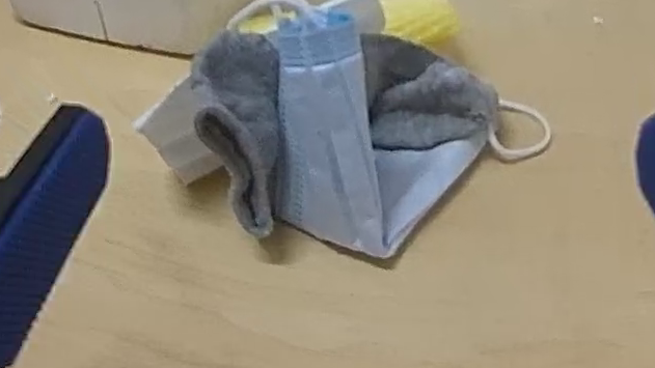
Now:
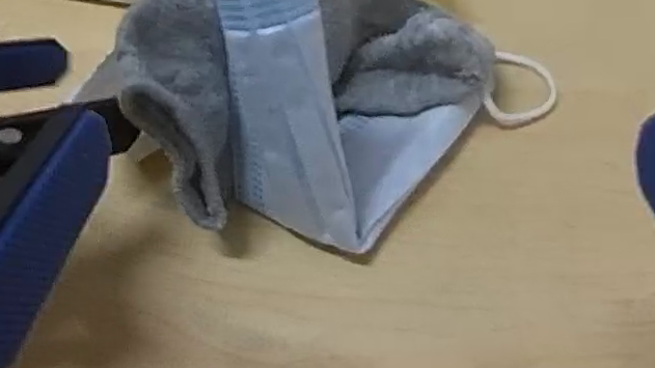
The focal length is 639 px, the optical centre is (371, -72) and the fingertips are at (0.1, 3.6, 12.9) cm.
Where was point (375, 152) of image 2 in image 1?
[395, 179]
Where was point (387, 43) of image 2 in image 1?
[408, 88]
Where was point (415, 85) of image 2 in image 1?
[431, 124]
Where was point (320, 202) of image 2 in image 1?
[354, 212]
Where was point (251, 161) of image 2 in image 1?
[294, 181]
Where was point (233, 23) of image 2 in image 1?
[291, 60]
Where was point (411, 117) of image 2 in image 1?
[427, 150]
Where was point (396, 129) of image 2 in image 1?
[413, 159]
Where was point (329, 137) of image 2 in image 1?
[365, 157]
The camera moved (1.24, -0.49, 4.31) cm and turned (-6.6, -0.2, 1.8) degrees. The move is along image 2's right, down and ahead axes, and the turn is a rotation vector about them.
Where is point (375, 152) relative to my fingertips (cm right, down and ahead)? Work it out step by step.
In image 1: (395, 179)
Lens distortion: too large to triangulate
Depth ≈ 20.4 cm
Right of the camera ≈ 0.1 cm
Down from the camera ≈ 7.5 cm
Offset = (right, down, depth) - fingertips = (0.1, 7.5, 20.4) - (0.1, 3.6, 12.9) = (0.0, 3.9, 7.5) cm
Would closing now pinch that exact spot? no
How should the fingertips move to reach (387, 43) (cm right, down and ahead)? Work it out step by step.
In image 1: (408, 88)
Lens distortion: too large to triangulate
Depth ≈ 22.5 cm
Right of the camera = (x - centre x) * depth / focal length = (387 - 371) * 22.5 / 639 = 0.6 cm
Down from the camera = (y - centre y) * depth / focal length = (43 - (-72)) * 22.5 / 639 = 4.0 cm
Offset = (right, down, depth) - fingertips = (0.6, 4.0, 22.5) - (0.1, 3.6, 12.9) = (0.5, 0.4, 9.6) cm
Would closing now pinch that exact spot? no
